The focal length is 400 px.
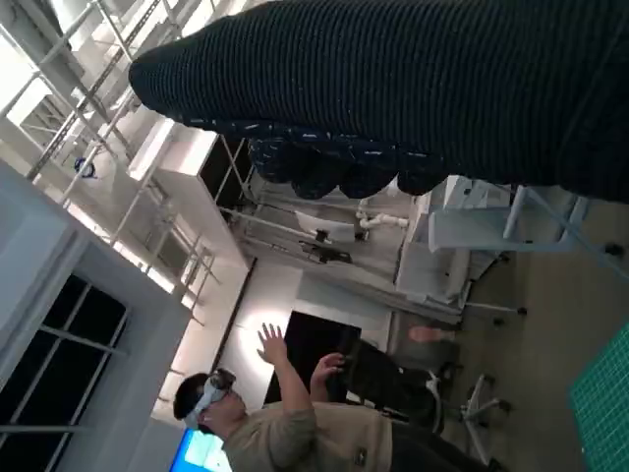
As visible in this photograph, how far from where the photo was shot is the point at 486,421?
2752 millimetres

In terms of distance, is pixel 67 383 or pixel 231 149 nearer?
pixel 67 383

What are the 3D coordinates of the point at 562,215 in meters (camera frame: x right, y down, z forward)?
(0.798, -0.060, 1.259)

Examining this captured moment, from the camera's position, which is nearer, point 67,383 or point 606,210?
point 606,210

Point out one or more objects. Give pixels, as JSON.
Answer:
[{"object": "person", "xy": [286, 424]}]

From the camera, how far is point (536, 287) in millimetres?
2475

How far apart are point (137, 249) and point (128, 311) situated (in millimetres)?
528

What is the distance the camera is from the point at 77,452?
2950 mm

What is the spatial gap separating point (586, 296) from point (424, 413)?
1223 mm

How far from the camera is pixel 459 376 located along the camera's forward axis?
372.0 centimetres

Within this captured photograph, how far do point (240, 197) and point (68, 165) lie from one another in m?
2.725

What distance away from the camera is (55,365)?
268.0cm

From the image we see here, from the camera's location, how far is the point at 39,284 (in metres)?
1.883

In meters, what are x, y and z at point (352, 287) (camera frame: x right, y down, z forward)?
(0.451, 0.615, 4.597)

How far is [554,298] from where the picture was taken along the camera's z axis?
219.7cm

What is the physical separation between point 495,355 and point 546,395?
0.889 meters

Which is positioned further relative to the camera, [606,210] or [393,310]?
[393,310]

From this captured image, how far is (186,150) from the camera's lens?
325.7cm
